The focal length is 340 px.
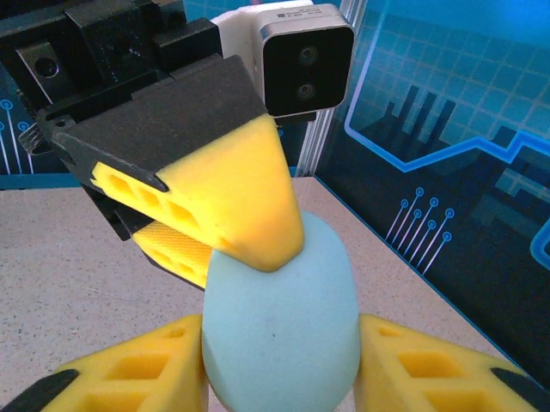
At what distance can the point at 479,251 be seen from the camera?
56.0 cm

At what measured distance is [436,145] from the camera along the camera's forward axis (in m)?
0.614

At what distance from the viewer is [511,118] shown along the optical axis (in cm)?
50.2

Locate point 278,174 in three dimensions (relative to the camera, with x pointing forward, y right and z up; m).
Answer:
(0.087, 0.001, 0.009)

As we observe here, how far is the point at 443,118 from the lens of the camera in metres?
0.598

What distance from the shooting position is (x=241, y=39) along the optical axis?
5.89 inches

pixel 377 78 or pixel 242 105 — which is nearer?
pixel 242 105

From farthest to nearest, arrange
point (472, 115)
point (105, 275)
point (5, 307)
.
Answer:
1. point (472, 115)
2. point (105, 275)
3. point (5, 307)

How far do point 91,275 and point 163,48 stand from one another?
452 millimetres

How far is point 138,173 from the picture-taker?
8.3 centimetres

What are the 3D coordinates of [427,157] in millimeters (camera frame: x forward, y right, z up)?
(634, 286, 98)

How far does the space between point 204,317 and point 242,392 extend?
1.9 cm

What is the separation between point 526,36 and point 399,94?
0.757ft

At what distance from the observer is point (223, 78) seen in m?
0.098

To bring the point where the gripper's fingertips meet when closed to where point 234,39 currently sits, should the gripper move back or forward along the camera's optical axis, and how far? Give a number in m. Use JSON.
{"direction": "forward", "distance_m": 0.055}

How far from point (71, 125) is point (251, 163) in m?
0.058

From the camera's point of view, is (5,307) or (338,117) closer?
(5,307)

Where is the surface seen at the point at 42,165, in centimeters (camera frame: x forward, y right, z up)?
(66.1, -46.4, 8.8)

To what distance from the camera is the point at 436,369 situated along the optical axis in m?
0.070

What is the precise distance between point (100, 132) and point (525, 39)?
1.986 ft

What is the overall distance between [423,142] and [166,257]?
0.615 m

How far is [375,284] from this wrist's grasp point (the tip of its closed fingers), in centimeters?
53.2

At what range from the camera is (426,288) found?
60.7 cm

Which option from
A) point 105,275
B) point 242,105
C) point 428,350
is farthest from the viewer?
point 105,275

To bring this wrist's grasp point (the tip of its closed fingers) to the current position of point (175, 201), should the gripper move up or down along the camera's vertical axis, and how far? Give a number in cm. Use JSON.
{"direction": "up", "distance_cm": 3.7}

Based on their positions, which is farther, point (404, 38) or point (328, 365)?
point (404, 38)

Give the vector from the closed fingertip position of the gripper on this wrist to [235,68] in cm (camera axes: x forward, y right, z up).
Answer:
(0.8, -1.4, 7.7)
